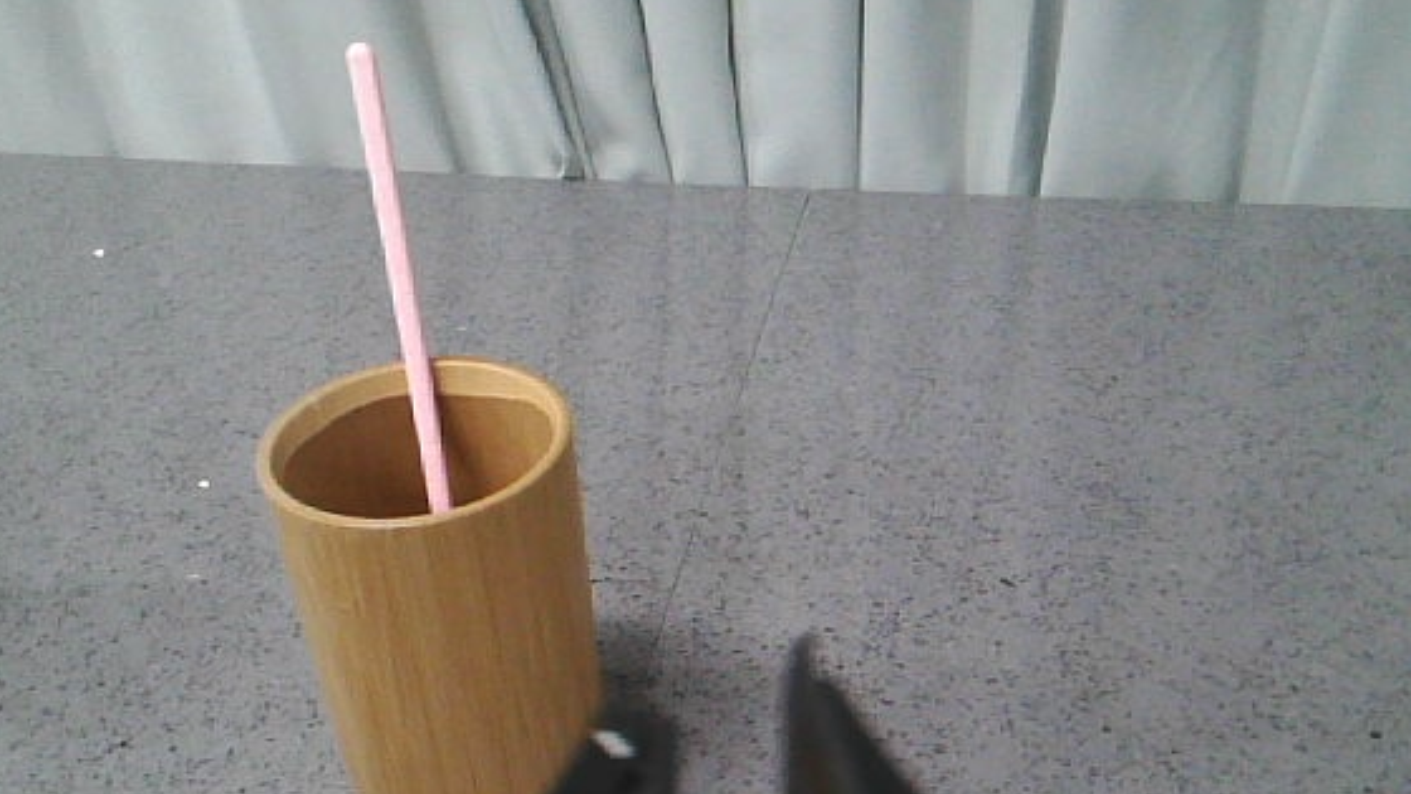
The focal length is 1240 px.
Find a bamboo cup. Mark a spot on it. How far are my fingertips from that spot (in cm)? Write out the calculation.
Where the fingertips would meet: pixel (731, 788), depth ≈ 11.7 cm
Bamboo cup: pixel (447, 621), depth ≈ 31.5 cm
Forward = object depth - fingertip depth = 31.5 - 11.7 = 19.8 cm
Right of the fingertips ≈ -6.7 cm
Down from the fingertips ≈ 1.2 cm
Total distance = √(forward² + right² + down²) = √(19.8² + (-6.7)² + 1.2²) = 20.9 cm
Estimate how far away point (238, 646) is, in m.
0.456
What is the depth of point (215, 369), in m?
0.625
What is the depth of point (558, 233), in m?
0.742
